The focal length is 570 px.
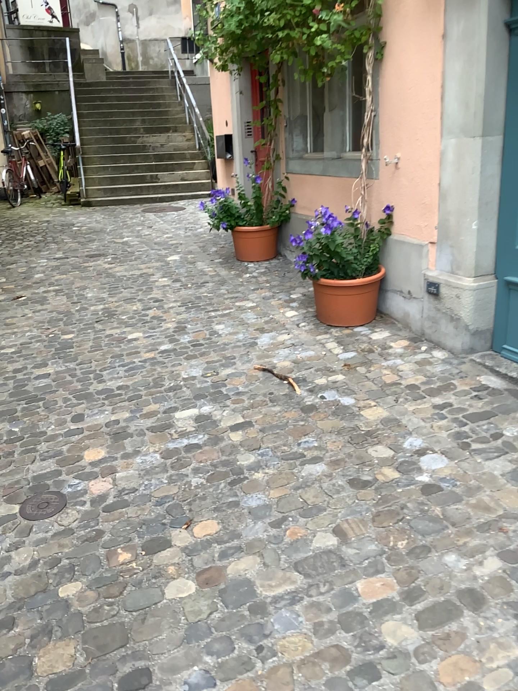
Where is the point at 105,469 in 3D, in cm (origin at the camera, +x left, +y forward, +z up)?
(69, 260, -60)

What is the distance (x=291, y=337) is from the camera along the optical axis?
393cm

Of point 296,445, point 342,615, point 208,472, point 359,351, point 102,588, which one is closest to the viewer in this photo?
point 342,615

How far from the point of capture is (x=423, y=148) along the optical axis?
11.5 ft

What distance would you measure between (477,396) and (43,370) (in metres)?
2.59

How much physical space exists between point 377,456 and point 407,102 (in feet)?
7.45

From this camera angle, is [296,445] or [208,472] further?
[296,445]

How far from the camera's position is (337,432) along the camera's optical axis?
2.81 m

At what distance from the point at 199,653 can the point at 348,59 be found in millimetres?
3655

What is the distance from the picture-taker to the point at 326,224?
3.96m

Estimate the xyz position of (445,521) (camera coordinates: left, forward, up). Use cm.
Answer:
(-71, 217, -69)

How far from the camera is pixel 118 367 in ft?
11.9

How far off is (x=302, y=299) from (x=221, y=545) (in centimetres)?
274

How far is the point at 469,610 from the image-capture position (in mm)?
1801

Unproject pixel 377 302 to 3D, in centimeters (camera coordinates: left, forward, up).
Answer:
(-89, 427, 26)

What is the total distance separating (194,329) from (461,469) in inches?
87.7

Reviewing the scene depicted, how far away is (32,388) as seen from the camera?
3400 millimetres

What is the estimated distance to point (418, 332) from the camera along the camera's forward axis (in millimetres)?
3811

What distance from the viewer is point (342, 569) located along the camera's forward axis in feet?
6.52

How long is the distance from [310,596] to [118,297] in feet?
11.4

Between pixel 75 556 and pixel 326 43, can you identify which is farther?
pixel 326 43

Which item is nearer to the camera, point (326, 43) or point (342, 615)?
point (342, 615)

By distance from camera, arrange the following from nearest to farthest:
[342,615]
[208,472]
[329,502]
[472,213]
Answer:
1. [342,615]
2. [329,502]
3. [208,472]
4. [472,213]
